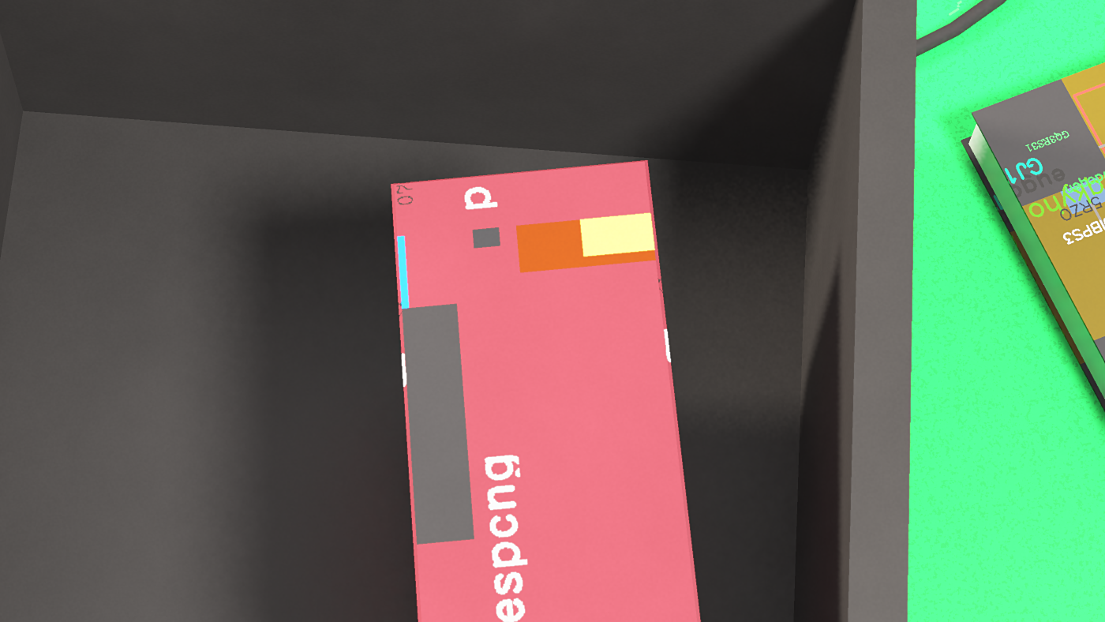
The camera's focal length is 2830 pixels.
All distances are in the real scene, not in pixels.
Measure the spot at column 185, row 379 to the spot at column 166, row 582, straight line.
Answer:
about 6 cm
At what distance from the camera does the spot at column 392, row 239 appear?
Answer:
about 82 cm
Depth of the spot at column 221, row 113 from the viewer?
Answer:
about 83 cm
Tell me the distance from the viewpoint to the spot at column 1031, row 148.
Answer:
about 82 cm
